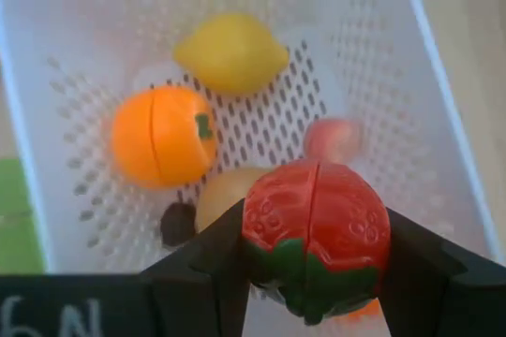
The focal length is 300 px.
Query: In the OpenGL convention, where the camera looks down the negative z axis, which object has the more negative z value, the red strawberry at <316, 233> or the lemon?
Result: the lemon
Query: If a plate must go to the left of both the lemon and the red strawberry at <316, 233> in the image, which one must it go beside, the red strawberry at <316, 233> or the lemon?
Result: the lemon
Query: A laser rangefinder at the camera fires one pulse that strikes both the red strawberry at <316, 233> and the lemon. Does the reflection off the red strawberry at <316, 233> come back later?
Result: no
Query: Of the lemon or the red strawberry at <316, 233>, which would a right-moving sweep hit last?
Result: the red strawberry
